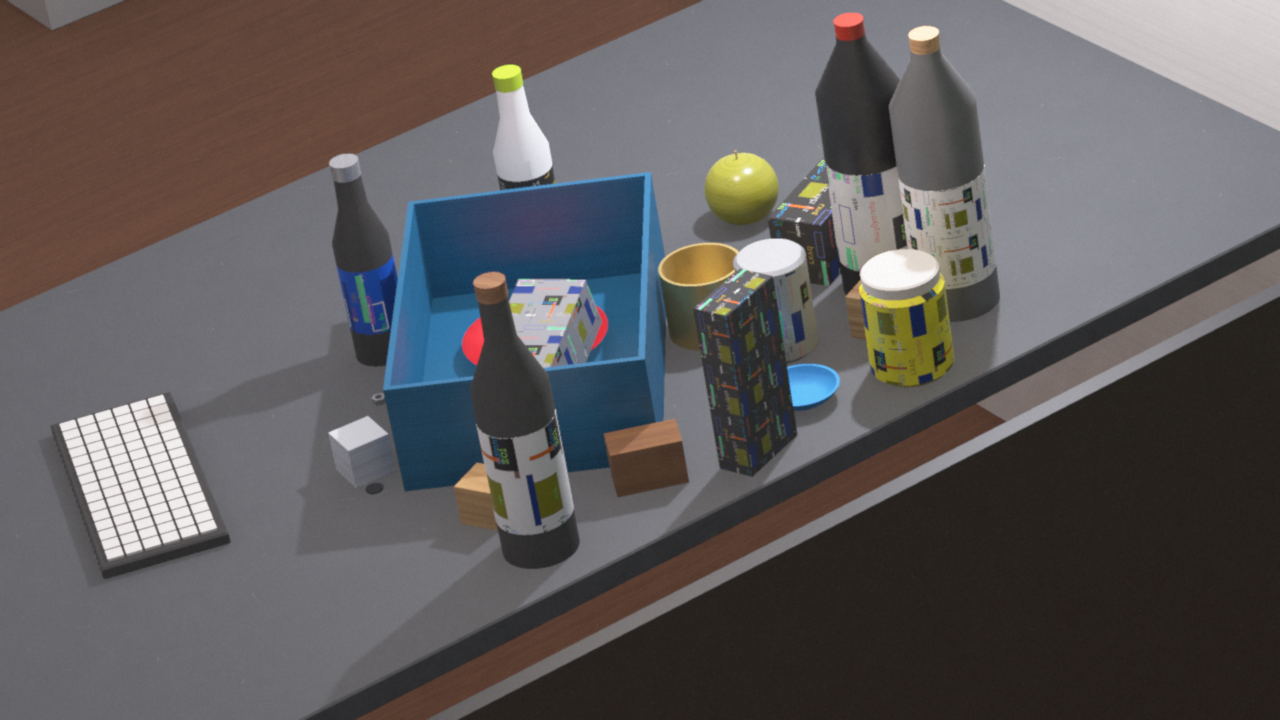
The estimated depth of the bowl seen at x=811, y=385 from the camera is 424 cm.
From the camera's viewpoint, the farther of the spot at x=985, y=409 and the jar seen at x=906, y=318 is the spot at x=985, y=409.
The z-distance from the camera to the box seen at x=745, y=372 is 407 cm.
From the lens, the bottle seen at x=363, y=264 is about 435 cm away.
